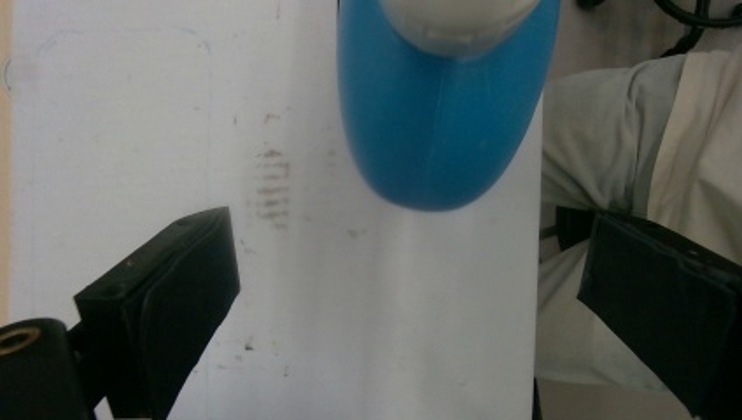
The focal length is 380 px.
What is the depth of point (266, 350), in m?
0.349
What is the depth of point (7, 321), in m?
0.371
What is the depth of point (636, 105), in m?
0.426
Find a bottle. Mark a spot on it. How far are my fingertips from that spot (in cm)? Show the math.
Where the fingertips would meet: pixel (403, 235), depth ≈ 11.4 cm
Bottle: pixel (447, 123), depth ≈ 8.6 cm
Ahead = object depth − fingertip depth = 8.6 − 11.4 = -2.8 cm
Right of the fingertips ≈ 0.7 cm
Down from the fingertips ≈ -2.7 cm
Total distance = √(ahead² + right² + down²) = √((-2.8)² + 0.7² + (-2.7)²) = 4.0 cm
